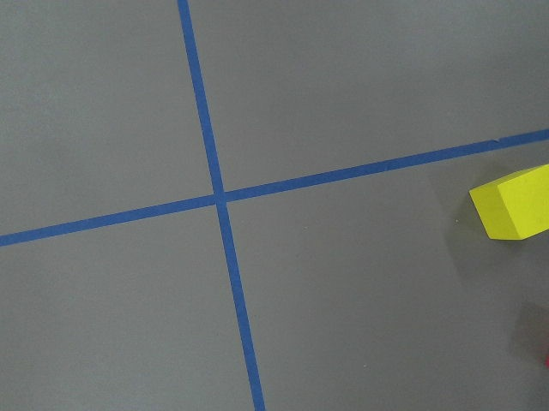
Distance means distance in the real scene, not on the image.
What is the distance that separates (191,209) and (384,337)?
0.218m

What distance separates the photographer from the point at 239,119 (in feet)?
1.249

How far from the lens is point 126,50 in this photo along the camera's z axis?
38.4 cm

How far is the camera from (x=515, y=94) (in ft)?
1.235

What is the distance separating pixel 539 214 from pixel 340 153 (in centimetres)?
17.2

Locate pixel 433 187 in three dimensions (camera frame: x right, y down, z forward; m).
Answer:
(0.150, -0.018, 0.376)

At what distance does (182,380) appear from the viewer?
374 millimetres

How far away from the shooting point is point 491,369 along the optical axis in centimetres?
37.0

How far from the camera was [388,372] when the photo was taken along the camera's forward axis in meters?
0.371

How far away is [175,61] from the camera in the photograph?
38.3cm

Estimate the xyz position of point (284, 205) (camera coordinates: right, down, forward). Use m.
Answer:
(0.009, -0.001, 0.378)

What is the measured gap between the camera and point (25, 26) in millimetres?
387

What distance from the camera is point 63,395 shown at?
37.6cm

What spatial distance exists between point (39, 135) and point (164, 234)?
155 millimetres

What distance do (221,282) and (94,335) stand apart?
13.1cm

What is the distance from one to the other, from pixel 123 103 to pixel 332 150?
0.205 m

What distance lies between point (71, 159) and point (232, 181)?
6.17 inches

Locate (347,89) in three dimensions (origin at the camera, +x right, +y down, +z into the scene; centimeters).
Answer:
(7.0, -11.2, 38.0)
